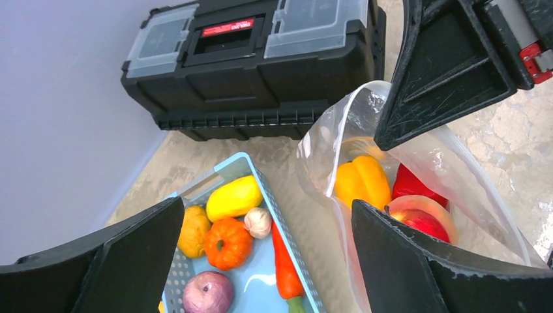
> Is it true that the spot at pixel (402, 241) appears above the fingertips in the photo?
No
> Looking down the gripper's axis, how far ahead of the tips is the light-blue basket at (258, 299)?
48 mm
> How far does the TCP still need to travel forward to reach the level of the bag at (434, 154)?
58 mm
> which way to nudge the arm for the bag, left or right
Right
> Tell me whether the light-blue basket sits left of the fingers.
Yes
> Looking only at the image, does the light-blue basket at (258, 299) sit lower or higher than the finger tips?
Lower
